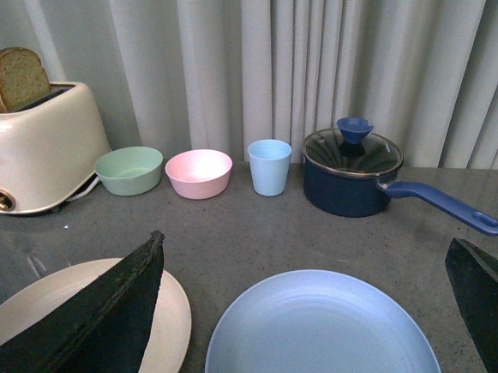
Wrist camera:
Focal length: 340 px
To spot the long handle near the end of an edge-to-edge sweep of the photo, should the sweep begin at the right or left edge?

Left.

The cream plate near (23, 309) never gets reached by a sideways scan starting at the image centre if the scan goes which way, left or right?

Right.

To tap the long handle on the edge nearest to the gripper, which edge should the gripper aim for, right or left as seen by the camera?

Left.

